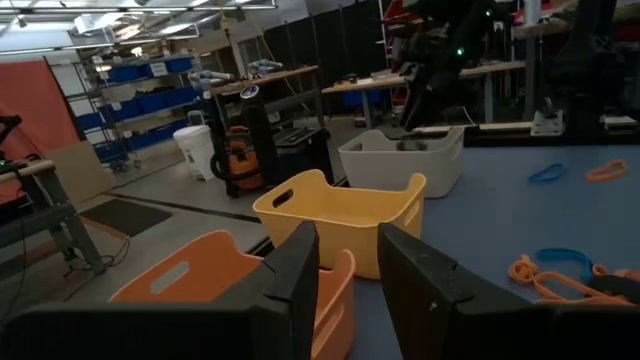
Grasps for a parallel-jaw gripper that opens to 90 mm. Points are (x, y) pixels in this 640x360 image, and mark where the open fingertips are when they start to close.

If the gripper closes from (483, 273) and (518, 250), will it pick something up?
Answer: No

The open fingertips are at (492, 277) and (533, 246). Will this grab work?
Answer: No

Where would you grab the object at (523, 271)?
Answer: [[507, 282], [535, 262]]

